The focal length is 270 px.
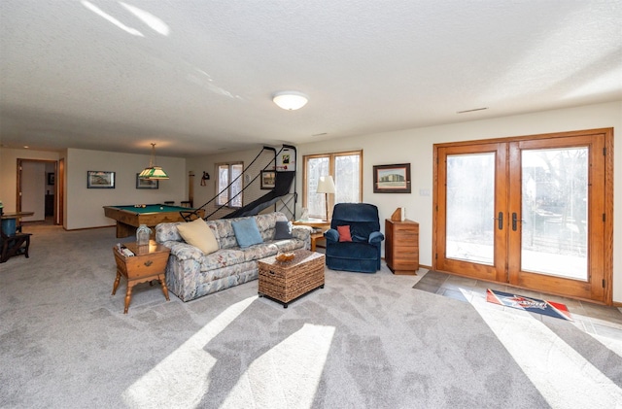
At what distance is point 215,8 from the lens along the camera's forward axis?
164 centimetres

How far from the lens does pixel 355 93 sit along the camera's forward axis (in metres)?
3.09

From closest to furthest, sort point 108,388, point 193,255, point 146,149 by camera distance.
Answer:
point 108,388 < point 193,255 < point 146,149

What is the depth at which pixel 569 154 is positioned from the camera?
3.49 meters

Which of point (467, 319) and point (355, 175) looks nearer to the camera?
point (467, 319)

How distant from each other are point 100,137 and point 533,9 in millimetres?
7373

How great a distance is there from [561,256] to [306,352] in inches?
144

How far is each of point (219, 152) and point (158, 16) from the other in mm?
6755

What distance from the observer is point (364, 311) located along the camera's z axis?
9.57 ft

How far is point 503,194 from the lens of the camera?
3912mm

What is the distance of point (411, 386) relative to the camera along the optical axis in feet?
6.00

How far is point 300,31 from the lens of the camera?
1.87 meters

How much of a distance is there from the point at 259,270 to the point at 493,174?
366 cm

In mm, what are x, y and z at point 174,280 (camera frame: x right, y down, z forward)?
(-1666, 925, 3277)

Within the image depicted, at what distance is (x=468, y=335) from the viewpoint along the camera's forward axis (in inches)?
97.2

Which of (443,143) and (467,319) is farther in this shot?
(443,143)

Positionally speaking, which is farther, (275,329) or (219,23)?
(275,329)

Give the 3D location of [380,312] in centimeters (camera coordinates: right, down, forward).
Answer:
(75, 116, 290)

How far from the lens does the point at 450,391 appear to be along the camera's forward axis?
1786 mm

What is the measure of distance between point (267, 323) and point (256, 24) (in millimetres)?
2509

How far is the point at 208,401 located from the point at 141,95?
3302 millimetres

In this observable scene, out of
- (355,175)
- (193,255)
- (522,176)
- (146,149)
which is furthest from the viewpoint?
(146,149)

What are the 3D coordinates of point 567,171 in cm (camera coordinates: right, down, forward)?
(334, -43, 350)
